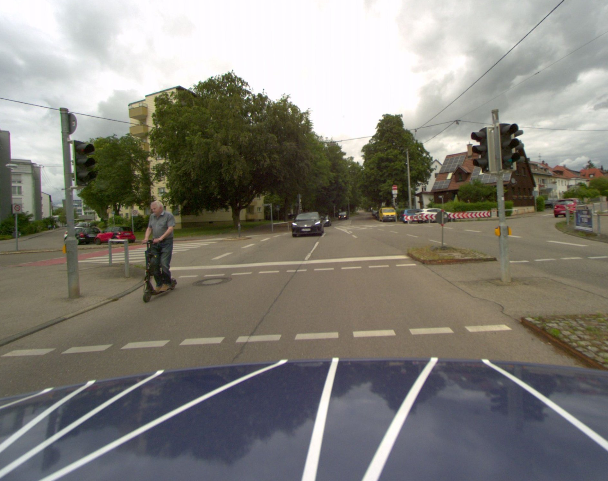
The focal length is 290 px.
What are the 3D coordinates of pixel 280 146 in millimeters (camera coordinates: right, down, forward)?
(-2715, -11480, 35313)

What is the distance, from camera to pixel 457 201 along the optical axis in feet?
113

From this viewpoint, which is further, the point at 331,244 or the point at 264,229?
the point at 264,229

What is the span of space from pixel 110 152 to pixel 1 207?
36247mm

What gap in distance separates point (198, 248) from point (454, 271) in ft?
41.4

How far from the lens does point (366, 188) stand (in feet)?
164

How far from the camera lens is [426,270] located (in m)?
7.34

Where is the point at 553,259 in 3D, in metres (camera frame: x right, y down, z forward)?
(7.44, 0.58, 7.99)

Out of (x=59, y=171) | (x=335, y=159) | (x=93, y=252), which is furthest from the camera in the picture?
(x=335, y=159)

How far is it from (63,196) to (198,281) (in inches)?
131

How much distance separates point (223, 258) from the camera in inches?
456

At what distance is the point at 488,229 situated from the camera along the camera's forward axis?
57.8 feet

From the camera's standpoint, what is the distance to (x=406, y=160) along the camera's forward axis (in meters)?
45.3

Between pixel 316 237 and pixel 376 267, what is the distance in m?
9.56

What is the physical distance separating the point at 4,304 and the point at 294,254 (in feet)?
23.7

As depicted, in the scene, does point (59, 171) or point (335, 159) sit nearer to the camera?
point (59, 171)

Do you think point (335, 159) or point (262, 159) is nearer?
point (262, 159)

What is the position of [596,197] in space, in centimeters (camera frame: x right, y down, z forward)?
(6806, -974, 5996)

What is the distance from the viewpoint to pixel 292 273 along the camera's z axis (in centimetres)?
798

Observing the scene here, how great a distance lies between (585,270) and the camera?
6.54 metres

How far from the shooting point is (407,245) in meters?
12.5

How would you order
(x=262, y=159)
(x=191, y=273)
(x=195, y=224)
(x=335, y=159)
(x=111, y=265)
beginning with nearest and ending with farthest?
(x=191, y=273), (x=111, y=265), (x=262, y=159), (x=195, y=224), (x=335, y=159)

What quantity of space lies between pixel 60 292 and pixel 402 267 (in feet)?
27.2
